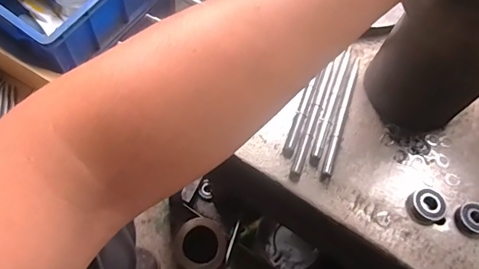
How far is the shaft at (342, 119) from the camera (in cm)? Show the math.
Opposite edges: (357, 58), (323, 180)
Real span ≈ 15.1 cm
Span in pixels = sqrt((357 - 323)^2 + (180 - 58)^2) = 127 px
Focal length ≈ 410 px
Distance = focal length * real span / span in pixels = 410 * 15.1 / 127 = 48.7 cm
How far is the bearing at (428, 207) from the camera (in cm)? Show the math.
Opposite edges: (405, 207), (446, 207)
Real span ≈ 4.3 cm
Span in pixels = 446 - 405 = 41 px
Distance = focal length * real span / span in pixels = 410 * 4.3 / 41 = 43.0 cm
